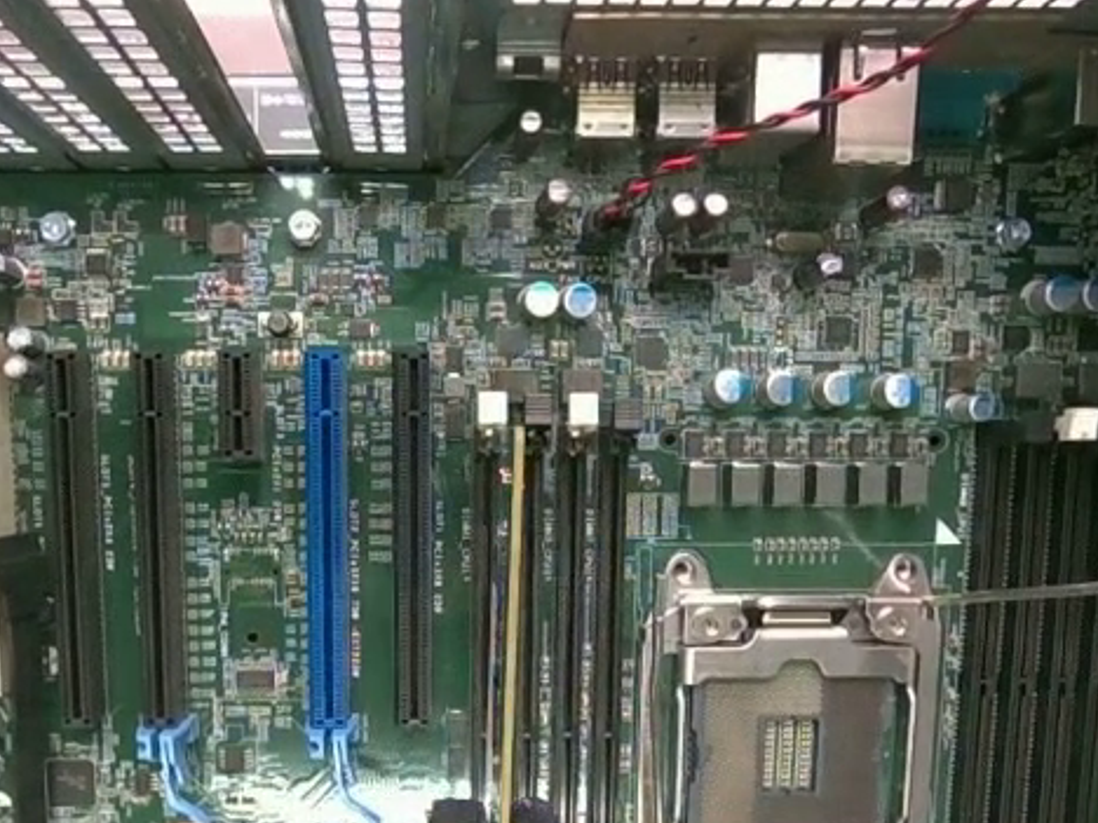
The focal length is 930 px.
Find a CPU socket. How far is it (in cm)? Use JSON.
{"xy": [789, 704], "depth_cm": 23.5}
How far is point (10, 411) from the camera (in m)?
0.224
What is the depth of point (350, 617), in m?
0.233
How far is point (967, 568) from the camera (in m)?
0.233
